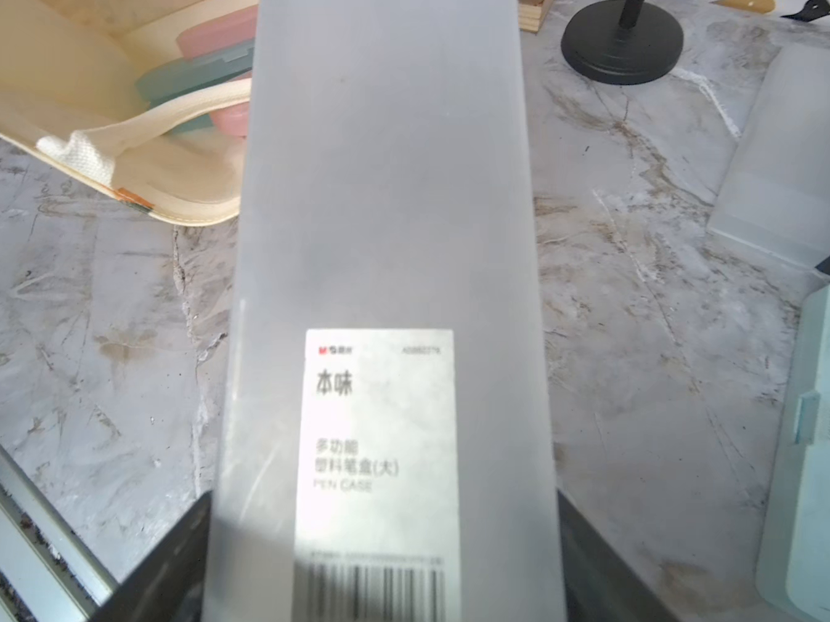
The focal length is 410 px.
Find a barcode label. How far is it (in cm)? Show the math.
Position in the image: (359, 597)
Edges: (307, 596), (444, 601)
Span in the image = √((444 - 307)² + (601 - 596)²) = 137 px
Physical span ≈ 2.4 cm
Depth = focal length × physical span / span in the image = 410 × 2.4 / 137 = 7.2 cm
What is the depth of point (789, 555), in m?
0.221
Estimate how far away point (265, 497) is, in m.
0.078
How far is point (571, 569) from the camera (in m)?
0.075
